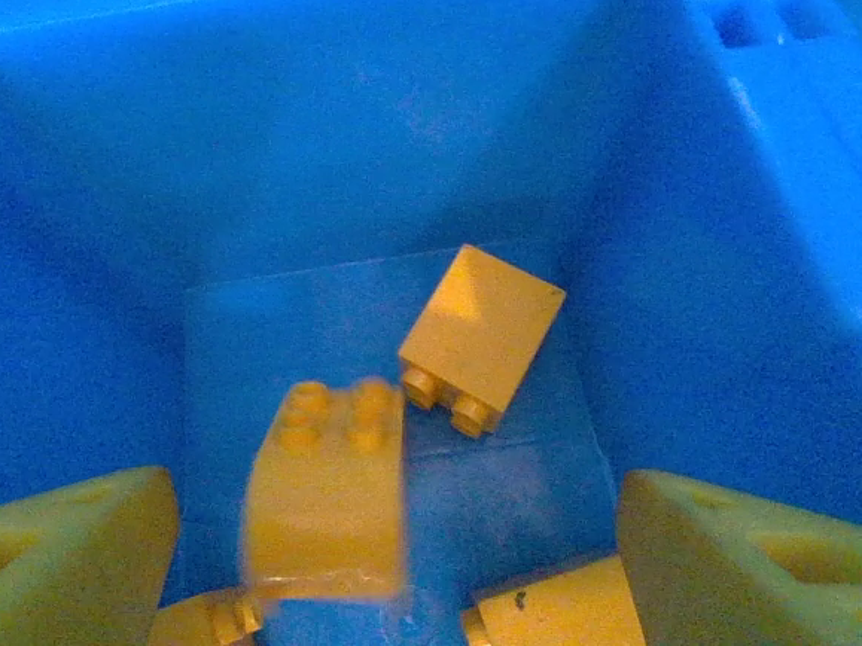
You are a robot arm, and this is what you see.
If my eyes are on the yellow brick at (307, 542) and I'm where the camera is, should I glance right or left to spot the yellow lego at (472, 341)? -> right
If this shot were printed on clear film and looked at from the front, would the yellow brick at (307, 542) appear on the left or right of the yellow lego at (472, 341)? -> left
